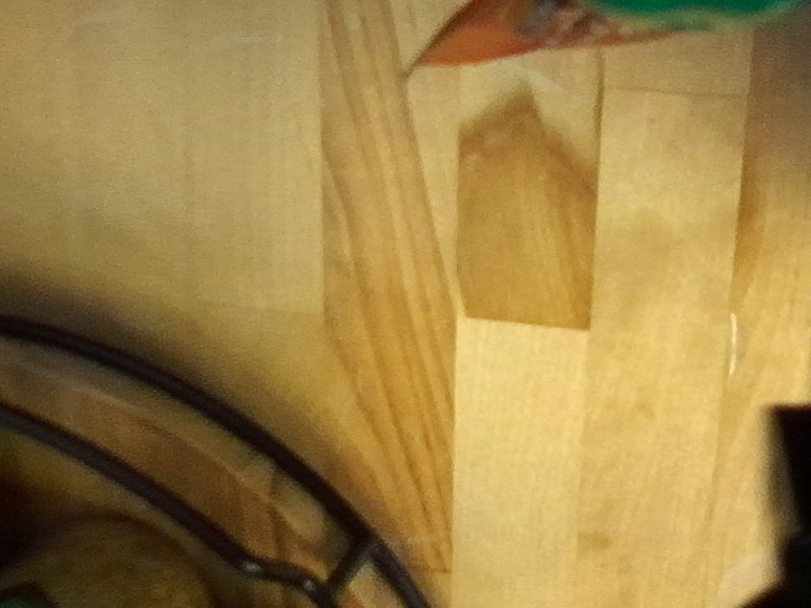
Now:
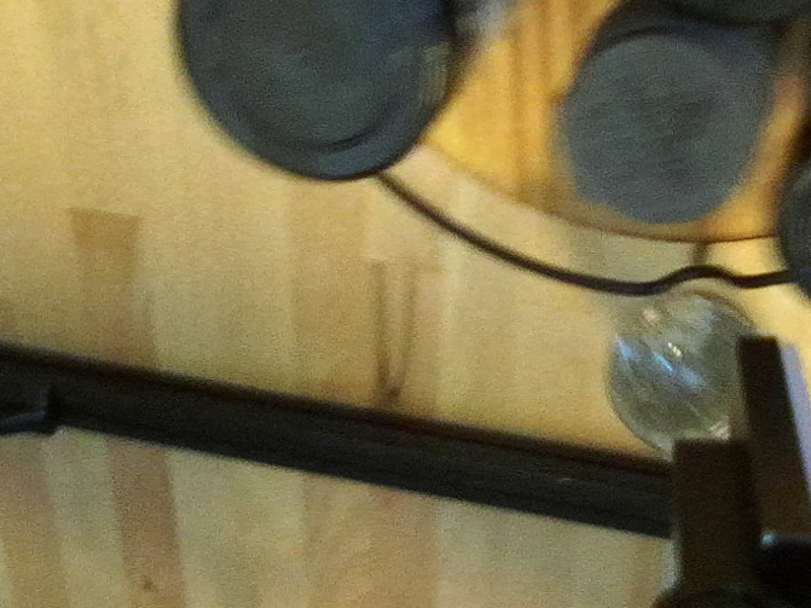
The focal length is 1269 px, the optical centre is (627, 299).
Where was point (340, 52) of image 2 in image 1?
out of view
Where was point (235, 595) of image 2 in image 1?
out of view
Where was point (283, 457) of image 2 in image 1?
out of view
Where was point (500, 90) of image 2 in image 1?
out of view
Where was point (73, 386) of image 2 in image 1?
out of view
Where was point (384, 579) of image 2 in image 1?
out of view
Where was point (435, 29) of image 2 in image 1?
out of view
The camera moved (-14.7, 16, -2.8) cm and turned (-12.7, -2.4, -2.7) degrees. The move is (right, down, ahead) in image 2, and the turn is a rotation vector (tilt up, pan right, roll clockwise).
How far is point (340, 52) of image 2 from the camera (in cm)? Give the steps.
Same point in image 1: out of view, so can't triangulate
Depth by eye ≈ 24.3 cm
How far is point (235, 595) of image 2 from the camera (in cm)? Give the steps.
Same point in image 1: out of view, so can't triangulate
Depth by eye ≈ 55.1 cm
